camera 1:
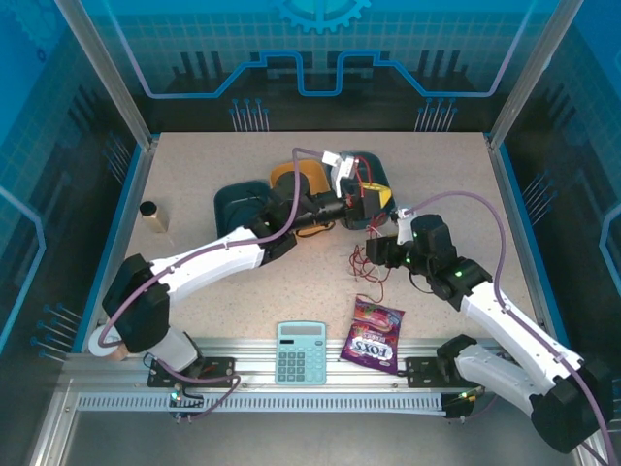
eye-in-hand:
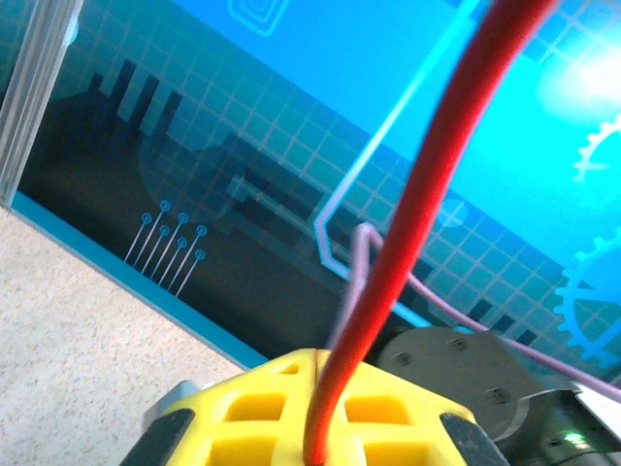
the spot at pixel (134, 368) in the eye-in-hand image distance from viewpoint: 19.3 inches
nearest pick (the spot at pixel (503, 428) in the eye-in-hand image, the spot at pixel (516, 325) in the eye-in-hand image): The spot at pixel (503, 428) in the eye-in-hand image
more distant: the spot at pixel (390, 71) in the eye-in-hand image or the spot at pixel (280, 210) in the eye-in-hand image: The spot at pixel (280, 210) in the eye-in-hand image
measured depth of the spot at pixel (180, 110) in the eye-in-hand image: 22.9 inches
